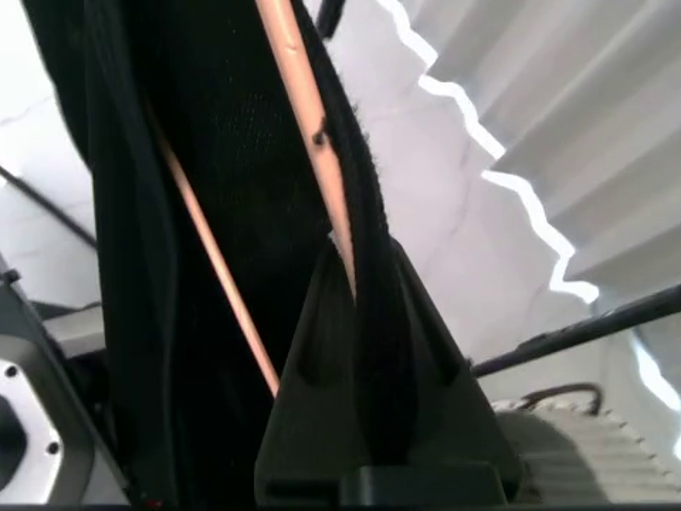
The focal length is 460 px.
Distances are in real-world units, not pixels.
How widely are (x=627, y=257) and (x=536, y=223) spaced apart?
29.7 centimetres

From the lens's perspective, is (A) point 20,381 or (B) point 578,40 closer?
(A) point 20,381

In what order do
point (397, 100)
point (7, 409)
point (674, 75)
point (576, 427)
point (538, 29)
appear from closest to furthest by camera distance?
point (7, 409) < point (576, 427) < point (674, 75) < point (538, 29) < point (397, 100)

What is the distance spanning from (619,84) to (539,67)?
0.236 m

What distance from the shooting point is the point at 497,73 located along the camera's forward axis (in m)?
1.470

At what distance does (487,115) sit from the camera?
5.109 feet

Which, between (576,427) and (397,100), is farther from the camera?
(397,100)

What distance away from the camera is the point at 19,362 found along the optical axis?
304mm

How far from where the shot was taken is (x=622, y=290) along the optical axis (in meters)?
1.342

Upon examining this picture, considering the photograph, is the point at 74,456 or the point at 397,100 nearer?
the point at 74,456

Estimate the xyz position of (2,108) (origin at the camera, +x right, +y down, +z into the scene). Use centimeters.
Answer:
(-87.0, -37.8, 111.9)

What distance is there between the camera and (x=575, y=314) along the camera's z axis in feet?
4.663

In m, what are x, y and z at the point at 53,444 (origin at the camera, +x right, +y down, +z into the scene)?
(-0.191, 0.126, 0.292)

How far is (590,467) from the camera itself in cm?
88.0

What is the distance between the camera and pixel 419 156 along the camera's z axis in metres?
1.481

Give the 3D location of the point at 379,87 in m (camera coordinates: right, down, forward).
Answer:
(0.129, -0.567, 1.545)

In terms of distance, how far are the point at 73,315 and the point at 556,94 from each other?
4.414ft

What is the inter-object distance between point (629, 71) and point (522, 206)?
19.29 inches

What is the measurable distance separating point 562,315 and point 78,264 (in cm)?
134.4

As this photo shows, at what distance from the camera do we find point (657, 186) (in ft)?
3.946

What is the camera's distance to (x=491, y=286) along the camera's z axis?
1376 millimetres

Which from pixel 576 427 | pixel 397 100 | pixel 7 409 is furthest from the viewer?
pixel 397 100

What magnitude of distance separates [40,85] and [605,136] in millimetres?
1528
